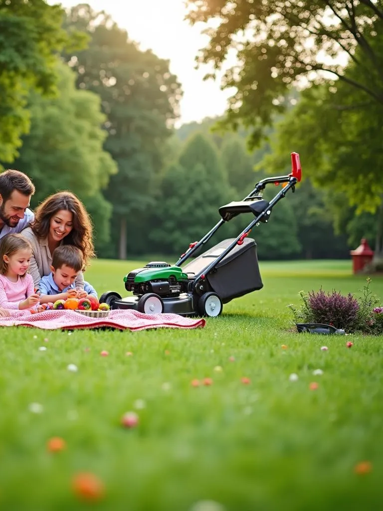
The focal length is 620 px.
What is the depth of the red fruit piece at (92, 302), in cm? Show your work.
Edge pixels: (89, 294), (96, 310)
Actual size ≈ 16.4 cm
Apparent size = sqrt((96 - 89)^2 + (310 - 294)^2) = 17 px
Distance from the camera = focal length * actual size / apparent size = 620 * 16.4 / 17 = 598.1 cm
